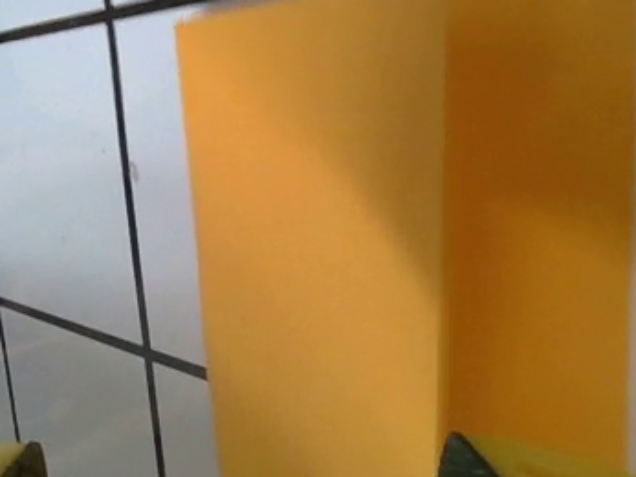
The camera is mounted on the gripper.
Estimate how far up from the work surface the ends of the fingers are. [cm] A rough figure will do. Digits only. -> 6
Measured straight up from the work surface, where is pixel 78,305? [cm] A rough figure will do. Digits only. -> 0
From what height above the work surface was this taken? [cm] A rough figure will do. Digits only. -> 12
